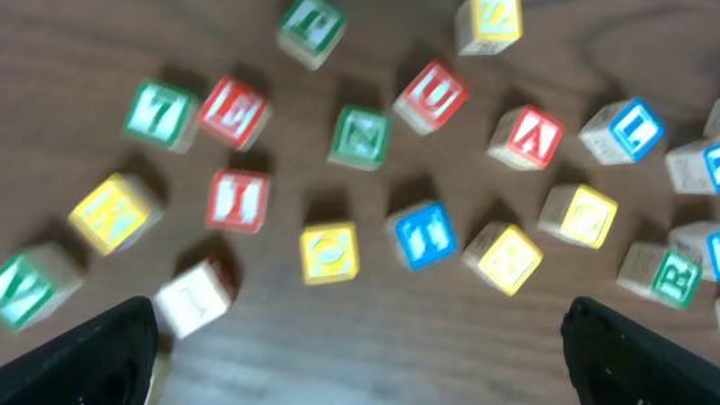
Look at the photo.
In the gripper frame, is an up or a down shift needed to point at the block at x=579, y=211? You'd move down.
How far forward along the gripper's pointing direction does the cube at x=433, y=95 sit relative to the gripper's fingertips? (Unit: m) Roughly 0.177 m ahead of the tips.
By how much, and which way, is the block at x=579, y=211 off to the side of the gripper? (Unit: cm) My estimate is 13.8 cm right.
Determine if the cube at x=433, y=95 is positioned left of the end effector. No.
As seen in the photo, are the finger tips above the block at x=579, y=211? No.
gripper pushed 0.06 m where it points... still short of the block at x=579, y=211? Yes.
